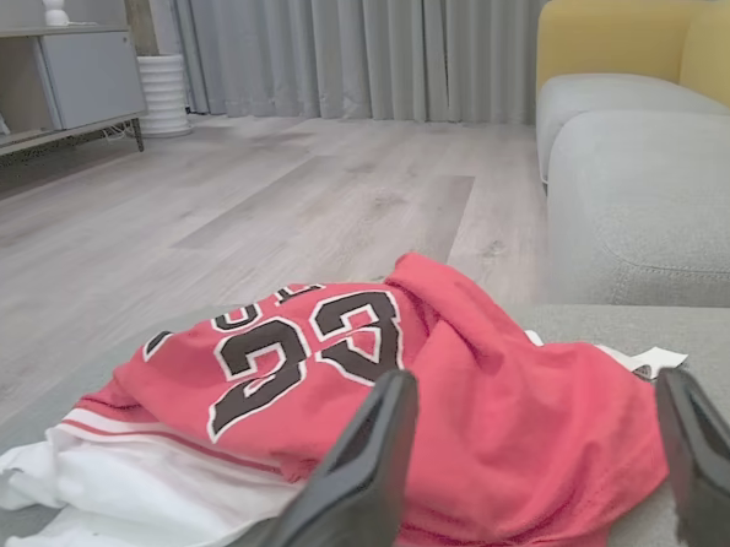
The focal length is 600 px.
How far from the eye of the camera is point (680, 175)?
77.7 cm

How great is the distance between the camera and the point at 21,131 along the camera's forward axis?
8.269 ft

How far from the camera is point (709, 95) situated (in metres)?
1.95

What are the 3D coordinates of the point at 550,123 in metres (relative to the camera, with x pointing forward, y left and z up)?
(1.831, -0.565, 0.471)

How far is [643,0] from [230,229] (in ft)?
6.68

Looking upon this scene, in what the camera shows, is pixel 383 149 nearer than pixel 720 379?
No

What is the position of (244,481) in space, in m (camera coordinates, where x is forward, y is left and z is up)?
(0.262, 0.049, -0.086)

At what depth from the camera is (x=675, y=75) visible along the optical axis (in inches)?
96.48

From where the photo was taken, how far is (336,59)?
12.102 feet

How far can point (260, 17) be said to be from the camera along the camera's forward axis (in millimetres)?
3716

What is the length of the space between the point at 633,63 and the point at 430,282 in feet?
8.80

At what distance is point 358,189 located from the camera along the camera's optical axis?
2.24 metres

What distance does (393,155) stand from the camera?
279.6cm

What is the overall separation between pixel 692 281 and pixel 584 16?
247.1 cm

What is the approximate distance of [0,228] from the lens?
2.01 m

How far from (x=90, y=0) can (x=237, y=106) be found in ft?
3.03

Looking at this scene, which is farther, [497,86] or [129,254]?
[497,86]

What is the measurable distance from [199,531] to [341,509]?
7.16 inches

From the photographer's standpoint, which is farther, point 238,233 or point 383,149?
point 383,149

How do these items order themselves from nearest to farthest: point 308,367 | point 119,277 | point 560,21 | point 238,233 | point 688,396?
point 688,396
point 308,367
point 119,277
point 238,233
point 560,21

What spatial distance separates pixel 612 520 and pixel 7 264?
1.79 m

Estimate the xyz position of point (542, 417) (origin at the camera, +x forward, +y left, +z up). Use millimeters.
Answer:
(234, -71, -59)

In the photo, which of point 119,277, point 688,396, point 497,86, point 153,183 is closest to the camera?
point 688,396
